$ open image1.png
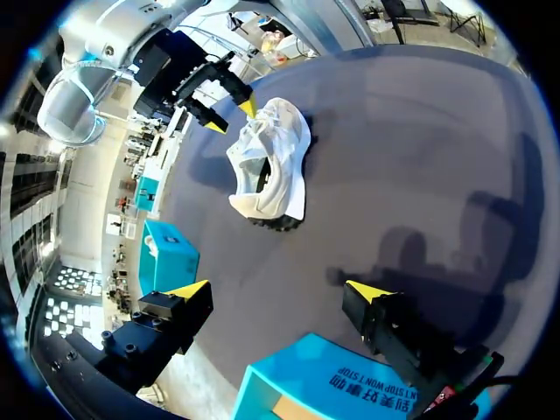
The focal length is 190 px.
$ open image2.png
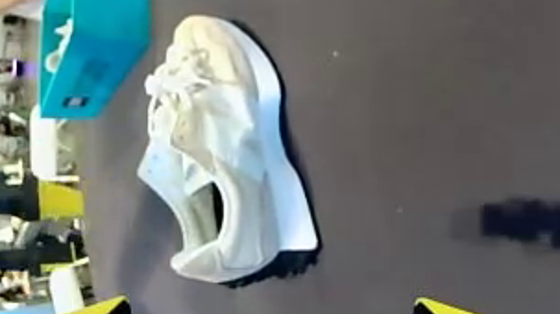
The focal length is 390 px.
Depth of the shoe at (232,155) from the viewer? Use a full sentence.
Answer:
The range from the camera to the shoe at (232,155) is 31.6 centimetres.
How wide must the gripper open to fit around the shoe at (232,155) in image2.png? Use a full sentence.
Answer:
To fit around the shoe at (232,155) in image2.png, the fingers should spread 14.2 centimetres.
